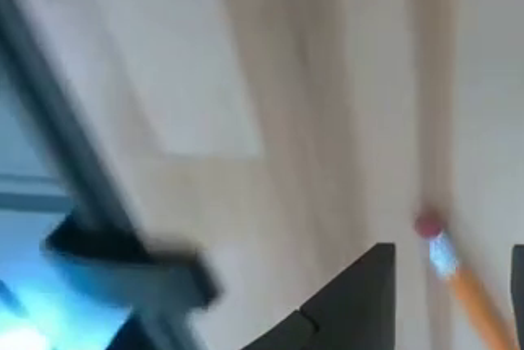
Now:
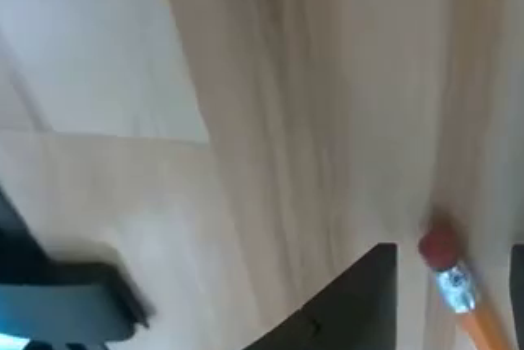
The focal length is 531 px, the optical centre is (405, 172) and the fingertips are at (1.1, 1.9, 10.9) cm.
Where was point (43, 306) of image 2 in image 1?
[143, 288]
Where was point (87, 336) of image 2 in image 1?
[173, 311]
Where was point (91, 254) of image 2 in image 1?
[180, 248]
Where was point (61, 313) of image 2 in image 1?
[155, 293]
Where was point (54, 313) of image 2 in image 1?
[150, 293]
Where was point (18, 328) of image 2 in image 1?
[122, 306]
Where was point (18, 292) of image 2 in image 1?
[124, 278]
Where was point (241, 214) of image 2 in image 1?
[287, 209]
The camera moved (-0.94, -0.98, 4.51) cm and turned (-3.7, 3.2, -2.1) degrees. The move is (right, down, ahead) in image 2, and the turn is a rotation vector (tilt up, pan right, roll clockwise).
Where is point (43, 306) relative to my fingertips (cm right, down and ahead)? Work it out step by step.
Same point in image 1: (143, 288)
Lens distortion: small
With the camera's turn undone = (143, 288) rotated by (3.7, -3.2, 2.1) degrees = (105, 245)
Parallax in x = 105 - 43 = 62 px
Pixels from centre = 105 - 405 = -300 px
Depth = (focal length × move right - pixels from centre × move ahead) / parallax = (531 × (-0.94) - (-300) × 4.51) / 62 = (-499.14 - (-1353)) / 62 = 853.86 / 62 = 13.8 cm
Right of the camera ≈ -9.6 cm
Down from the camera ≈ 3.5 cm
Offset = (right, down, depth) - fingertips = (-9.6, 3.5, 13.8) - (1.1, 1.9, 10.9) = (-10.7, 1.6, 2.9) cm
Would the fingertips close on that exact spot? no
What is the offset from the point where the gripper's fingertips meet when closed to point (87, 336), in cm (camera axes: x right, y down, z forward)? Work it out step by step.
Same point in image 1: (173, 311)
Lens distortion: small
With the camera's turn undone = (173, 311) rotated by (3.7, -3.2, 2.1) degrees = (136, 269)
Parallax in y = 269 - 336 = -67 px
Pixels from centre = 269 - 172 = 97 px
Depth = (focal length × move down - pixels from centre × move ahead) / parallax = (531 × (-0.98) - 97 × 4.51) / (-67) = (-520.38 - 437.47) / (-67) = -957.85 / (-67) = 14.3 cm
Right of the camera = (x - centre x) × depth / focal length = (87 - 405) × 14.3 / 531 = -8.6 cm
Down from the camera = (y - centre y) × depth / focal length = (336 - 172) × 14.3 / 531 = 4.4 cm
Offset = (right, down, depth) - fingertips = (-8.6, 4.4, 14.3) - (1.1, 1.9, 10.9) = (-9.7, 2.5, 3.4) cm
Would the fingertips close on that exact spot? no
